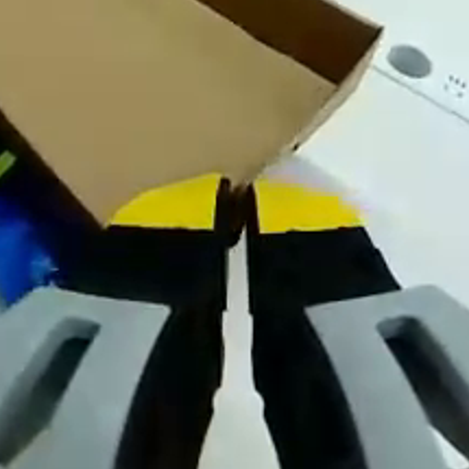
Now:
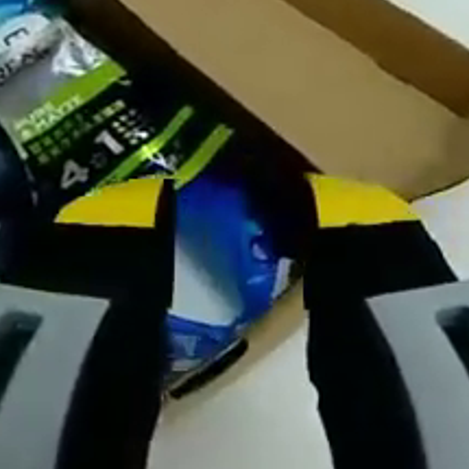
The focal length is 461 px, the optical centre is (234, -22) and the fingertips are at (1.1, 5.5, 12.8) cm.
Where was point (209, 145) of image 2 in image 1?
out of view
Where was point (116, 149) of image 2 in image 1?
out of view
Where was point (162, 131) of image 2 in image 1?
out of view
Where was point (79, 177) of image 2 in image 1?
out of view
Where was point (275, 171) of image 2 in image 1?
[55, 200]
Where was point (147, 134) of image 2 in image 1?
out of view
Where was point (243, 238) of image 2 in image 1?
[23, 264]
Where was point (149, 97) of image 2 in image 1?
out of view
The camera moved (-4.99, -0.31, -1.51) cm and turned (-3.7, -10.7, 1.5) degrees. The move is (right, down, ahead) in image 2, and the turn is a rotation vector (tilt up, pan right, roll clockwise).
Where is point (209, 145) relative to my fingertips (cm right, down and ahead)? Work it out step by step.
Match in image 1: out of view, so can't triangulate
Depth ≈ 18.2 cm
Right of the camera ≈ -1.0 cm
Down from the camera ≈ 6.9 cm
From the fingertips = (right, down, depth) - fingertips = (-1.0, 6.9, 18.2) - (1.1, 5.5, 12.8) = (-2.1, 1.4, 5.4) cm
Is that point where the fingertips would close? no
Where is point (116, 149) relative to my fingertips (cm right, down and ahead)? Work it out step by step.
Match in image 1: out of view, so can't triangulate
Depth ≈ 19.1 cm
Right of the camera ≈ -5.3 cm
Down from the camera ≈ 7.6 cm
From the fingertips = (right, down, depth) - fingertips = (-5.3, 7.6, 19.1) - (1.1, 5.5, 12.8) = (-6.4, 2.1, 6.3) cm
Is that point where the fingertips would close? no
